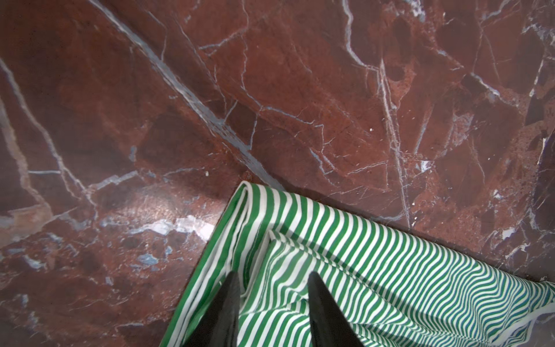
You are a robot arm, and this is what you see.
**Question:** Along the line the hand is pointing, how far ahead of the fingertips does the striped cloth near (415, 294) lie? (in m) A rough figure will do.
**Answer:** about 0.06 meters

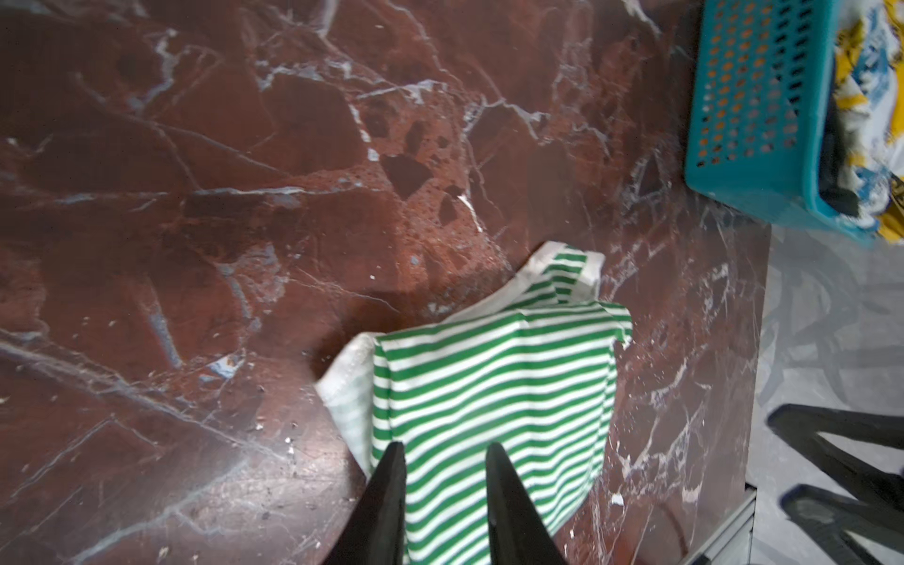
**Question:** Along the line the hand is pointing, how far ahead of the fingertips does the teal lattice basket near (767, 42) lie? (in m) A rough figure will do.
**Answer:** about 0.27 meters

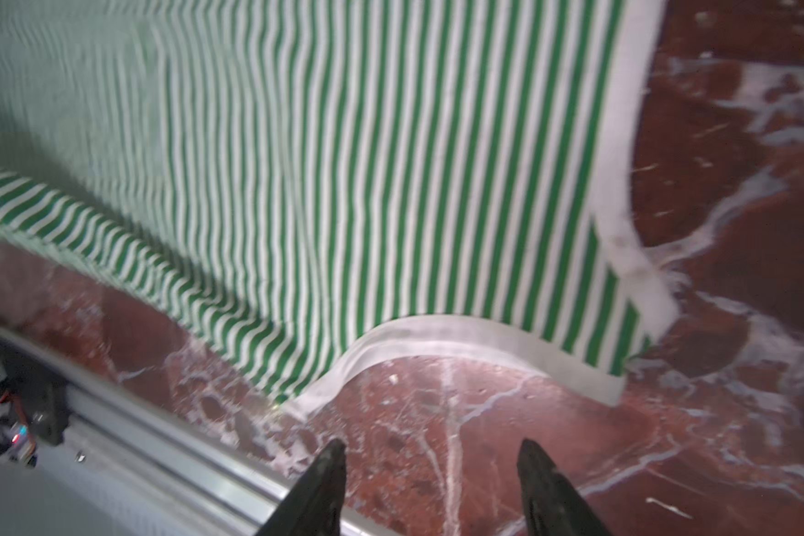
**Question:** Along the line the hand is pointing, how far ahead of the fingertips does the striped cloth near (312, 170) lie? (in m) A rough figure will do.
**Answer:** about 0.11 meters

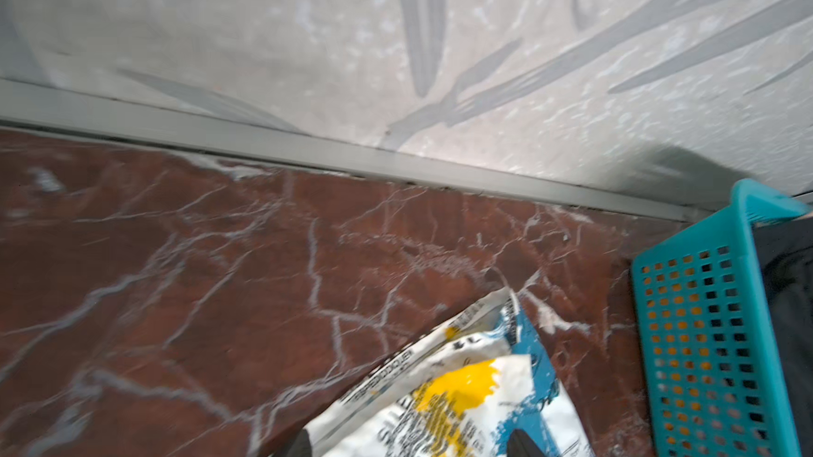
**Question:** Along the line the hand is pointing, how far ahead of the fingertips does the teal lattice basket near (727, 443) lie? (in m) A rough figure will do.
**Answer:** about 0.09 meters

